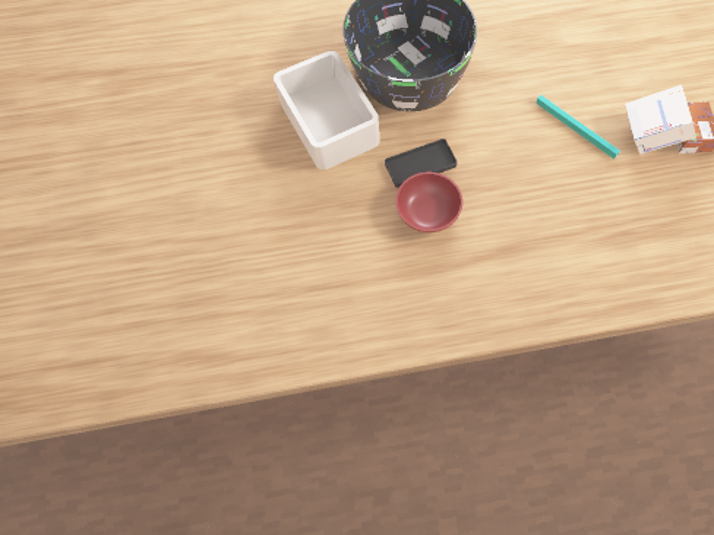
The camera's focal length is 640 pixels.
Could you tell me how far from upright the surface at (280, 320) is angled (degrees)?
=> 90
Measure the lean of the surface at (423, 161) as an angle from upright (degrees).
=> 90
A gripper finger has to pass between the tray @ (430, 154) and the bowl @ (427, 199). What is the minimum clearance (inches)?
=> 0.5
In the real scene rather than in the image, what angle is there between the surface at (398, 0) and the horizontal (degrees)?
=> 80
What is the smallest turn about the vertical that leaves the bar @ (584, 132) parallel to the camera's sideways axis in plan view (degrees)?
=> 45
